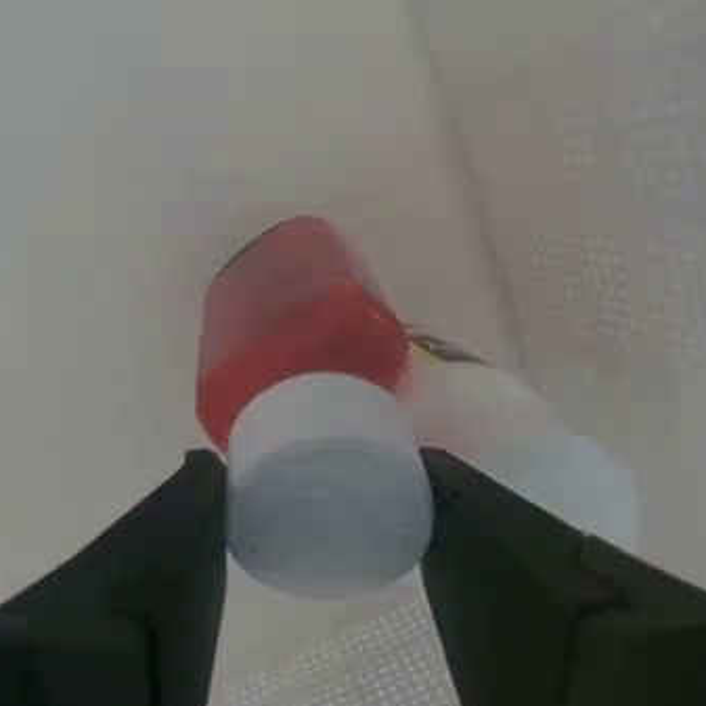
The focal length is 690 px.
Would the white cap near (329, 482) be narrow enough for fingers opened to 2.6 inches? (yes/no) Answer: yes
Moving the red bottle toward the white cap near (329, 482): up or down, as seen in the picture? Answer: down
